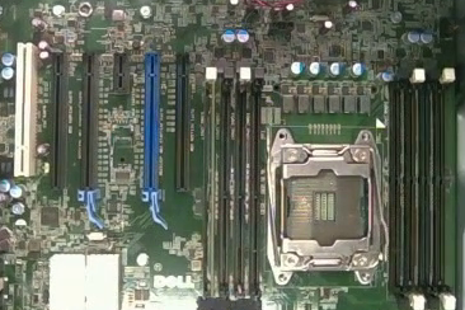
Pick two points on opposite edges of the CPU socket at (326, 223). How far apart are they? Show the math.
True size ≈ 8.2 cm
Edge pixels: (326, 145), (326, 269)
Apparent size = 269 - 145 = 124 px
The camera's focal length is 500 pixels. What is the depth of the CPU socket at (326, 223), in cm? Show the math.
Distance from the camera = focal length × true size / apparent size = 500 × 8.2 / 124 = 33.1 cm
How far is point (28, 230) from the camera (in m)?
0.331
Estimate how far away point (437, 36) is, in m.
0.343
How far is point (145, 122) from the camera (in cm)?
32.8
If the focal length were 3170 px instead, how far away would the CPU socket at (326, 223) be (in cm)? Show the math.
Distance from the camera = focal length × true size / apparent size = 3170 × 8.2 / 124 = 209.6 cm
